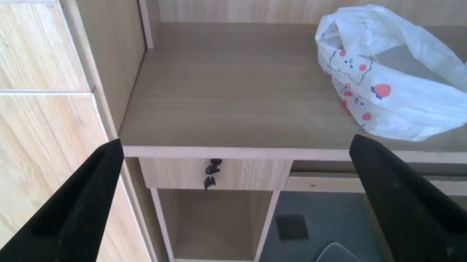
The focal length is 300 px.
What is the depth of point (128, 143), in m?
0.523
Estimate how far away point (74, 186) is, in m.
0.099
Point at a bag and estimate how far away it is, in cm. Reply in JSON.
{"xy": [398, 73], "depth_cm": 49.4}
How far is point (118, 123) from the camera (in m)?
0.536
